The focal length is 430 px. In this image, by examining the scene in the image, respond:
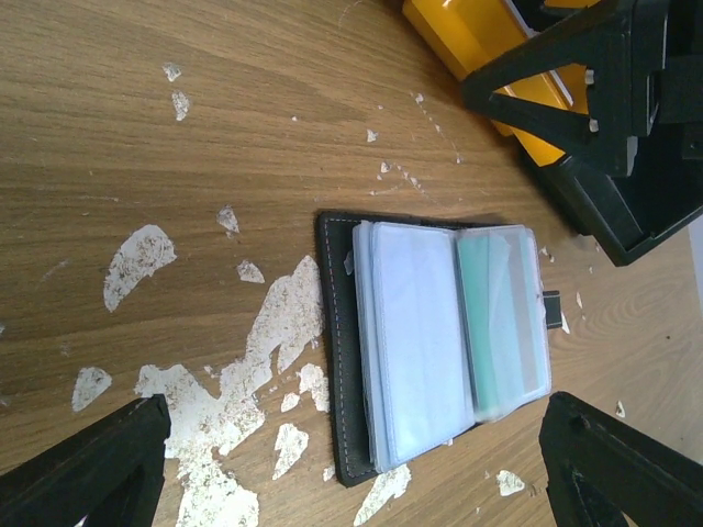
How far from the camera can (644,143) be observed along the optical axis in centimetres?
33.4

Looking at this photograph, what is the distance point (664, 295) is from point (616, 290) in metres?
0.143

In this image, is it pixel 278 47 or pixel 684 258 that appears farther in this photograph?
pixel 684 258

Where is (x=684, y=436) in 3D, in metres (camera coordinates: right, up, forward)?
(0.359, -0.180, 0.457)

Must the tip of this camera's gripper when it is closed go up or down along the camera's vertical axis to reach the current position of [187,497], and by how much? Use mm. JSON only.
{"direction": "down", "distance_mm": 34}

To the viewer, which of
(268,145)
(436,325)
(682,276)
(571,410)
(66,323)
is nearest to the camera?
(571,410)

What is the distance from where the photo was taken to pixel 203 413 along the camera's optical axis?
5.18 inches

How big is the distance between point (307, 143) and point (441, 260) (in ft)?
0.263

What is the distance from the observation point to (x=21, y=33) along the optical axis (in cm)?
11.1

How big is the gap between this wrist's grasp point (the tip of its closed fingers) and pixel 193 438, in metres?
0.061

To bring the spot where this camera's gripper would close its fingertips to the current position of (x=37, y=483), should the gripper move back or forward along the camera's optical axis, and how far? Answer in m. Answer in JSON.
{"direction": "back", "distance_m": 0.036}

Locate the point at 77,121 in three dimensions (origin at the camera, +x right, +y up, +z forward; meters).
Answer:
(-0.075, 0.040, 0.118)

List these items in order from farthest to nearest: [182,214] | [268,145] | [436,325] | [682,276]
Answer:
1. [682,276]
2. [436,325]
3. [268,145]
4. [182,214]

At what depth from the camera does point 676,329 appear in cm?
48.0

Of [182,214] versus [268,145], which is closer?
[182,214]

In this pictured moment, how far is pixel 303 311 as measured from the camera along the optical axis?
159 mm

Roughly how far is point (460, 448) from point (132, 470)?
0.168 m

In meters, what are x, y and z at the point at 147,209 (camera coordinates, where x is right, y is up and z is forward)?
(-0.060, 0.018, 0.127)

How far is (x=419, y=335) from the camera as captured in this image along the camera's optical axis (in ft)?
0.597

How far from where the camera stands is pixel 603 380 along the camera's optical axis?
1.091ft

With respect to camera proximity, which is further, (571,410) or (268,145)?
(268,145)

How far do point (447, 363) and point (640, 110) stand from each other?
0.123 m

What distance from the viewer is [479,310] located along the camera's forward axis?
0.693 feet

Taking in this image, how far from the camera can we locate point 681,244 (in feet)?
1.756

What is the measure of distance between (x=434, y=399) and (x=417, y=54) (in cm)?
17.0

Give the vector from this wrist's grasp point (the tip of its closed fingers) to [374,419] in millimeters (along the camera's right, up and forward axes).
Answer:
(8, -22, 65)

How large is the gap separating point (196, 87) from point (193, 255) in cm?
5.6
